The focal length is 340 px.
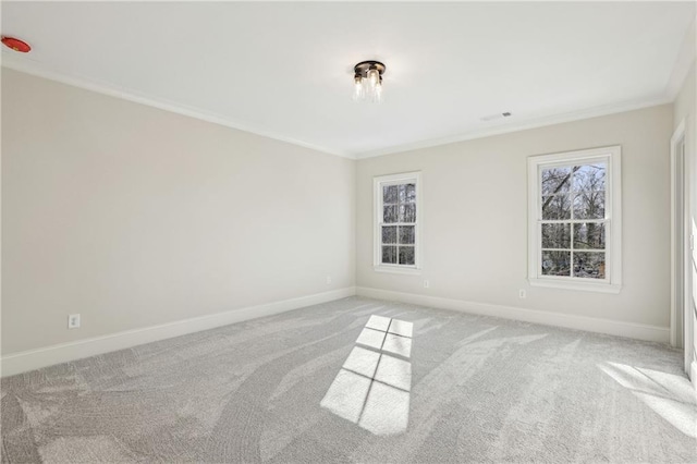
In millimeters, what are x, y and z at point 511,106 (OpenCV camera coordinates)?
(1871, -1446, 3953)

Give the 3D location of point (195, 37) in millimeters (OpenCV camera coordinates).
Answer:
(-1139, -1447, 2561)

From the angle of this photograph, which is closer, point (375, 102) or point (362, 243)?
point (375, 102)

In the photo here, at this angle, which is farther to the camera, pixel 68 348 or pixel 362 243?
pixel 362 243

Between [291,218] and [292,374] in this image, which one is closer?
[292,374]

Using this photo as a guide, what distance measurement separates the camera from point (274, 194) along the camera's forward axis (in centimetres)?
502

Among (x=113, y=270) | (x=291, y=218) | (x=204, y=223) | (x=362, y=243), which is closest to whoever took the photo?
(x=113, y=270)

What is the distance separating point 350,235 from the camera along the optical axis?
630 cm

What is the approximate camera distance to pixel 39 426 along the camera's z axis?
211cm

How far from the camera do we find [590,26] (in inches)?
95.6

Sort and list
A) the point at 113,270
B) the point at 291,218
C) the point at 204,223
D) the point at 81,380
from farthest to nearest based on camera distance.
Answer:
1. the point at 291,218
2. the point at 204,223
3. the point at 113,270
4. the point at 81,380

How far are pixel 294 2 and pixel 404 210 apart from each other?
4.05 meters

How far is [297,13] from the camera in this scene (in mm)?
2277

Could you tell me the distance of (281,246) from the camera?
5.09 meters

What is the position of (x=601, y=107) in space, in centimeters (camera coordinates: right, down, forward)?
(289, -142, 392)

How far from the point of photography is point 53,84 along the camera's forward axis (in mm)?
3092

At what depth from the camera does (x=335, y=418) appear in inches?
86.2

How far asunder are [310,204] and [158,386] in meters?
3.45

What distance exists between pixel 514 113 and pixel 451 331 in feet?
9.00

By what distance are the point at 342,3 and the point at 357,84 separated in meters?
0.94

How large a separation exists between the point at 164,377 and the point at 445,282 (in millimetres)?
3882

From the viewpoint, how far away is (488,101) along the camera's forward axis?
3.82 metres

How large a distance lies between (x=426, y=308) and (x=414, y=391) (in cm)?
275
